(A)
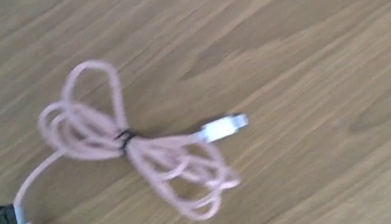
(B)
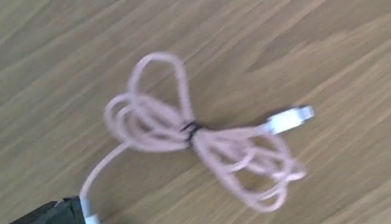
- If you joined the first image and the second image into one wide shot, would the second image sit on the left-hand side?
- yes
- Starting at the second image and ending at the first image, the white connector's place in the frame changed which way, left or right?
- left
